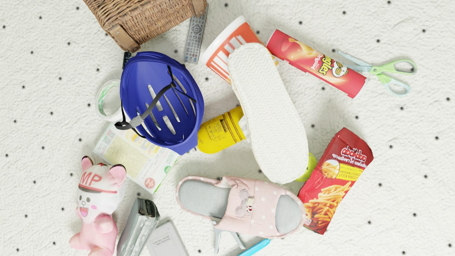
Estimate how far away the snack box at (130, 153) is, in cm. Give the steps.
Edges: (103, 133), (166, 175)
True span across the line of sight: about 16.9 cm
Apparent span = sqrt((166 - 103)^2 + (175 - 133)^2) = 76 px
Focal length: about 330 px
Distance from the camera = focal length * true span / apparent span = 330 * 16.9 / 76 = 73.4 cm
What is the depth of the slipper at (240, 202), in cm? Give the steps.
Edges: (175, 193), (305, 216)
True span across the line of sight: about 26.1 cm
Apparent span = sqrt((305 - 175)^2 + (216 - 193)^2) = 132 px
Distance from the camera = focal length * true span / apparent span = 330 * 26.1 / 132 = 65.2 cm
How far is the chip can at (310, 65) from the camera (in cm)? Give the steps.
Edges: (269, 38), (361, 88)
True span across the line of sight: about 21.8 cm
Apparent span = sqrt((361 - 269)^2 + (88 - 38)^2) = 105 px
Distance from the camera = focal length * true span / apparent span = 330 * 21.8 / 105 = 68.5 cm
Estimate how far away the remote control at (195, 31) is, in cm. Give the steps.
Edges: (207, 5), (195, 63)
True span across the line of sight: about 13.1 cm
Apparent span = sqrt((207 - 195)^2 + (63 - 5)^2) = 59 px
Distance from the camera = focal length * true span / apparent span = 330 * 13.1 / 59 = 73.3 cm
